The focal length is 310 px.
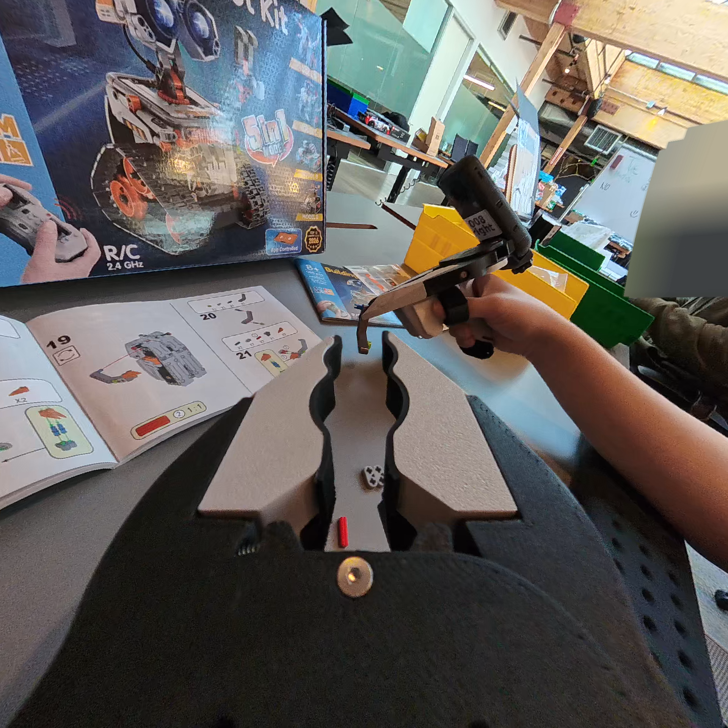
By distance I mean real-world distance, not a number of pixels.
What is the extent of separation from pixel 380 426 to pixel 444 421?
0.17 meters

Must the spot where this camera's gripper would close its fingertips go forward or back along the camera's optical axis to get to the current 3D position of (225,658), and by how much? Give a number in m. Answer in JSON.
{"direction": "back", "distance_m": 0.111}

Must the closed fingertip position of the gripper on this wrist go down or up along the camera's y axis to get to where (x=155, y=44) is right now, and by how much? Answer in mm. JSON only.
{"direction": "up", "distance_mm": 204}

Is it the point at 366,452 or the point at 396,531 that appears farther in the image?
the point at 366,452

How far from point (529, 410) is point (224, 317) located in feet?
1.16

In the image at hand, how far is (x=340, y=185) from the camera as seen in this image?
149.94 inches

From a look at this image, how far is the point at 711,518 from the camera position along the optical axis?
240 millimetres

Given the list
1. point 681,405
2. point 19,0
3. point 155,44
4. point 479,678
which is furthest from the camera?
point 681,405

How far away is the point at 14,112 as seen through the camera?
170 millimetres

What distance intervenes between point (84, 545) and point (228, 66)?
1.121 ft

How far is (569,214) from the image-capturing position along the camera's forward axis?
3238 millimetres

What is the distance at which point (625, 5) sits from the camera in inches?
160.33

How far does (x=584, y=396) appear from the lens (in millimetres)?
298

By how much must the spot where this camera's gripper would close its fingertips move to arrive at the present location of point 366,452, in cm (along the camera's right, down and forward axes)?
(0.3, 8.2, 7.9)

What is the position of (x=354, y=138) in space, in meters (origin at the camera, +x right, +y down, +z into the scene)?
(-0.060, -1.449, 1.960)

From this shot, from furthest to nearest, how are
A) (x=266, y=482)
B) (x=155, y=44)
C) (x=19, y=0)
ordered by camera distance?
1. (x=155, y=44)
2. (x=19, y=0)
3. (x=266, y=482)

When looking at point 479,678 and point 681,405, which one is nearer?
point 479,678

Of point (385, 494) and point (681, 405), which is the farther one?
point (681, 405)

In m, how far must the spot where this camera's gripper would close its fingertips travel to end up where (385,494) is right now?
0.12

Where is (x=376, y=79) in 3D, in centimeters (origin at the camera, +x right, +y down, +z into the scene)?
(19.1, -428.8, 459.6)

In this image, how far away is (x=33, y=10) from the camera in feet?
0.54

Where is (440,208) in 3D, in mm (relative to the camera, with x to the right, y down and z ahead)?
(136, -278, 545)

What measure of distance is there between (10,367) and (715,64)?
684.5 centimetres

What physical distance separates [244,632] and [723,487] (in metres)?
0.36

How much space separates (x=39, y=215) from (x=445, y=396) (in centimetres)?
26.6

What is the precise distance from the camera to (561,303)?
427mm

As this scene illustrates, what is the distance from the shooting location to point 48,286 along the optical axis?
0.740 ft
